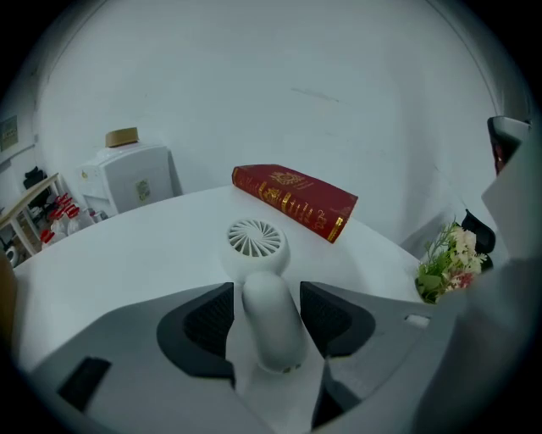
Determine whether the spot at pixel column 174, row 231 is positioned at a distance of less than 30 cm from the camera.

Yes.

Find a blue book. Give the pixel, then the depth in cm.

No blue book in view.

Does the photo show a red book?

Yes.

